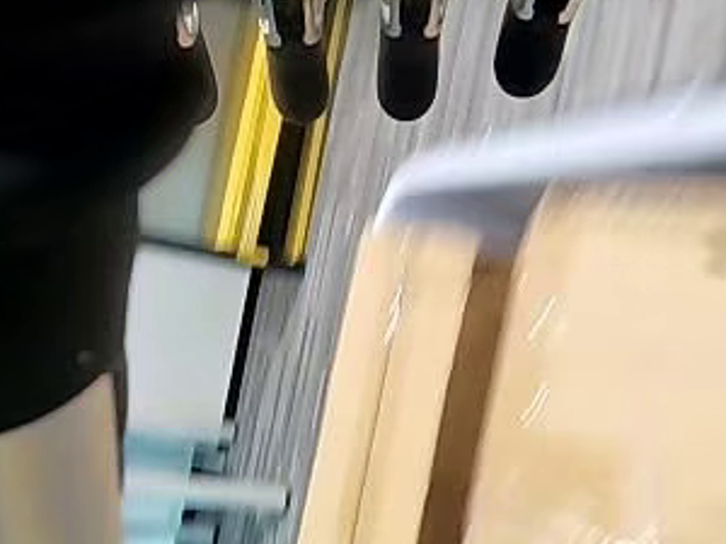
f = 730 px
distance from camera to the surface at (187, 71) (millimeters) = 64
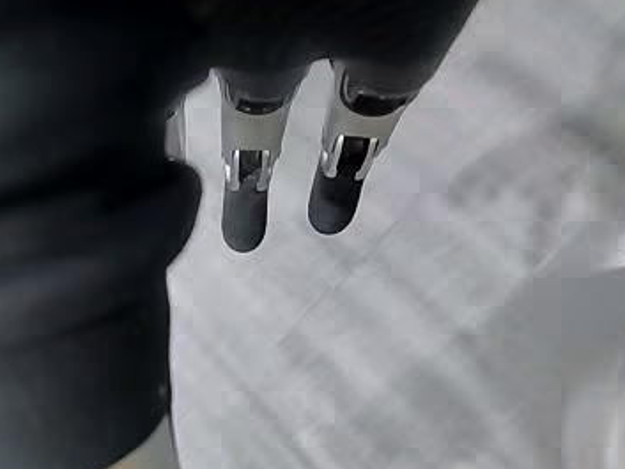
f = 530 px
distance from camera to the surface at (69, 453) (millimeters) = 64
